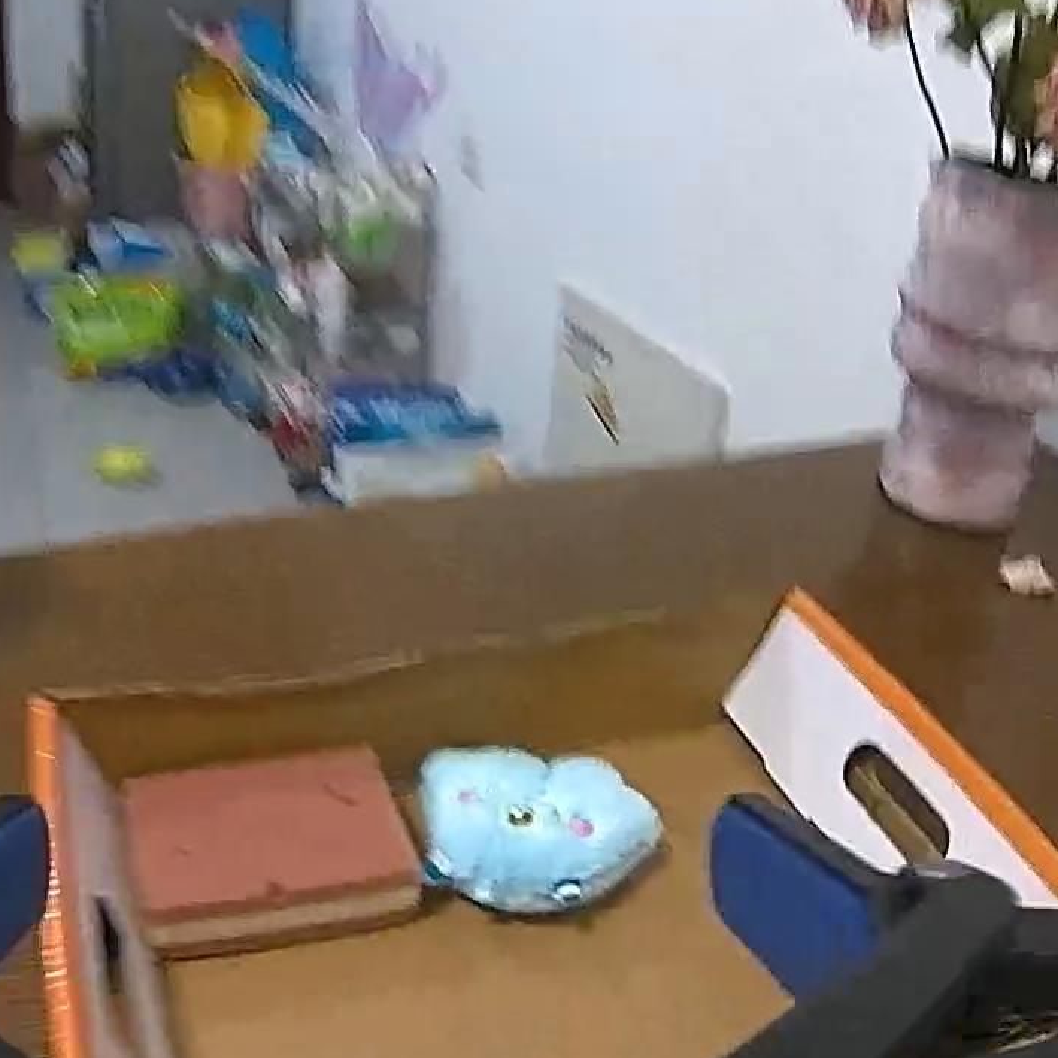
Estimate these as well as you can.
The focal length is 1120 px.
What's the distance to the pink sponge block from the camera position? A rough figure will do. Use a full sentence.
The z-distance from the camera to the pink sponge block is 39cm.
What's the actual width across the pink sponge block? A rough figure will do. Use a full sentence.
The physical width of the pink sponge block comes out to 10cm.
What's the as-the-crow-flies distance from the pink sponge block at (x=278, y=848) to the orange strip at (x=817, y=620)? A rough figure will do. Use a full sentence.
The segment joining the pink sponge block at (x=278, y=848) and the orange strip at (x=817, y=620) has a length of 25cm.
